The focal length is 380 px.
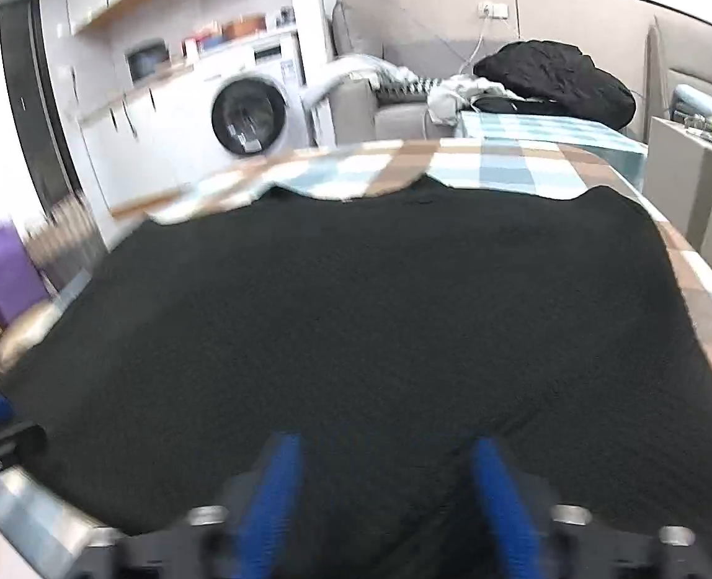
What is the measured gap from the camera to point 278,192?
1.547 feet

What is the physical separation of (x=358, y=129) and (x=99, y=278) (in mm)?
1840

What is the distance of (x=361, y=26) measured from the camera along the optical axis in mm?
1999

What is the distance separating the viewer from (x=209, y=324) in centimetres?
25.1

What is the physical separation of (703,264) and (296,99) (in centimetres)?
229.2

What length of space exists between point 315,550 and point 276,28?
2.543 metres

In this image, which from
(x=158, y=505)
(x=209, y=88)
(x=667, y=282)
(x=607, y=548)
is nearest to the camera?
(x=607, y=548)

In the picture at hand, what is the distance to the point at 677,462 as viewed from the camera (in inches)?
3.95

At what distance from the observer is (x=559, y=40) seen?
6.271 feet

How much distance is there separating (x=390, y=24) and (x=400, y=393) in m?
2.740

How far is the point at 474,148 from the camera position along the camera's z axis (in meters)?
0.599

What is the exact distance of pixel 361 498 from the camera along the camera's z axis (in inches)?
5.04

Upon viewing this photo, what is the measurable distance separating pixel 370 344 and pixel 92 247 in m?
1.824

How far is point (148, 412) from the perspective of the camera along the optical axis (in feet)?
0.628

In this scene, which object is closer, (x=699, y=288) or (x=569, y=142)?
(x=699, y=288)

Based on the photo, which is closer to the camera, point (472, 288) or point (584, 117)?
point (472, 288)

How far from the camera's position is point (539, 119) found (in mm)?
1396

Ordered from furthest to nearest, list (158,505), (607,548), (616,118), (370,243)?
(616,118) > (370,243) > (158,505) > (607,548)

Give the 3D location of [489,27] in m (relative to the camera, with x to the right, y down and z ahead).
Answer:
(0.835, -1.836, 2.017)

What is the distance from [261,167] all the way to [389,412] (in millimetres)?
660

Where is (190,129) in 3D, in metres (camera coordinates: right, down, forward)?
(-1.191, -1.181, 2.372)

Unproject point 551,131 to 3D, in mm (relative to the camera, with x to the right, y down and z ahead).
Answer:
(706, -621, 1194)

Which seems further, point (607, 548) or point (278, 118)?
point (278, 118)
